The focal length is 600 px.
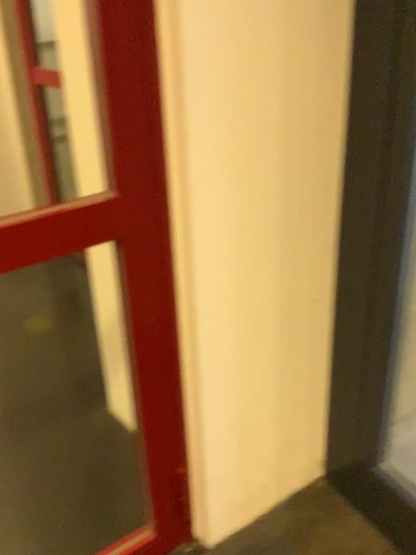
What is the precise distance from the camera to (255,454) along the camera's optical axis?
172 cm

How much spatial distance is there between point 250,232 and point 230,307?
21 cm

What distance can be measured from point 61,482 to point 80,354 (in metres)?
0.79

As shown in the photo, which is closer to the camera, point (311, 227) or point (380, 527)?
point (311, 227)

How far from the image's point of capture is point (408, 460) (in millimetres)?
2091

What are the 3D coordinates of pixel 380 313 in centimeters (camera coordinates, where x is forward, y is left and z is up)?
(166, -47, -10)

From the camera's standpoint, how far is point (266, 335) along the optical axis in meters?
1.54

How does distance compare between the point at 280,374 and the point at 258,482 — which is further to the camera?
the point at 258,482

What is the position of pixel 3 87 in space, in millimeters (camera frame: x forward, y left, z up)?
(3513, 1208, 1116)

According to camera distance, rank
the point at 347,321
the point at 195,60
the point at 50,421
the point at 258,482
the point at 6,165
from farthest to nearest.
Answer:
the point at 6,165
the point at 50,421
the point at 258,482
the point at 347,321
the point at 195,60

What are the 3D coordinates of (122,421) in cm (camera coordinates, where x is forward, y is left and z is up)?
(202, 29, -49)

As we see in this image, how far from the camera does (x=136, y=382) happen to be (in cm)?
147

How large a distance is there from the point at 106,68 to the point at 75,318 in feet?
6.52

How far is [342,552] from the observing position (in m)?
1.73

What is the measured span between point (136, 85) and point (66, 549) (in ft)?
4.37

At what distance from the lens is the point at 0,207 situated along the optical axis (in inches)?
151

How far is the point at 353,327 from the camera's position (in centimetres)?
166

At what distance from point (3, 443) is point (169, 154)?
4.84 feet

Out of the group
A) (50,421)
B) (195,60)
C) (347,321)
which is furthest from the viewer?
(50,421)

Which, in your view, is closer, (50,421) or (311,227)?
(311,227)

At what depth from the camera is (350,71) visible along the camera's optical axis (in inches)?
53.5

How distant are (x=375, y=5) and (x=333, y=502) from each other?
4.72 feet

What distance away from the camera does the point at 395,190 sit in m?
1.51
